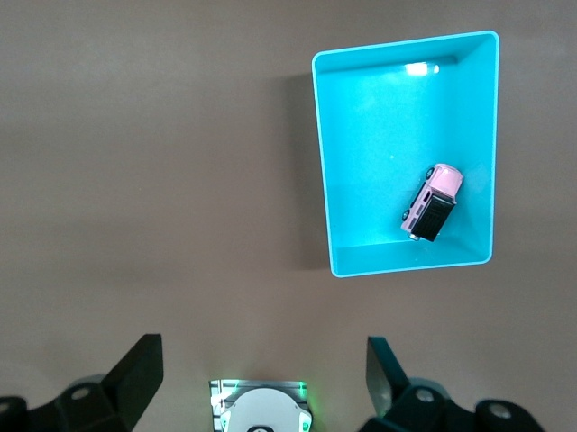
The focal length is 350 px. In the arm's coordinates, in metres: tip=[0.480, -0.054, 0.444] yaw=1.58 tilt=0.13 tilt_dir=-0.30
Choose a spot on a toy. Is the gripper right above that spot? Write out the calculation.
Toy: at (425, 216)
Going straight down, the gripper lands at: (291, 193)
Error right in the image ≈ 0.194 m
Error up in the image ≈ -0.023 m
Image right, in the arm's axes = (cos(yaw), sin(yaw)) = (cos(1.58), sin(1.58)) = (-0.009, 1.000)
Image up, in the arm's axes = (-sin(yaw), cos(yaw)) = (-1.000, -0.009)
Move = error right * image right + error up * image up = 0.194 * (-0.009, 1.000) + (-0.023) * (-1.000, -0.009) = (0.021, 0.194) m
Target = tip + move = (0.480, -0.054) + (0.021, 0.194) = (0.501, 0.140) m
Distance to move = sqrt(0.021^2 + 0.194^2) = 0.195 m
Lined up (within 0.02 m)? 0.195 >= 0.02, so no
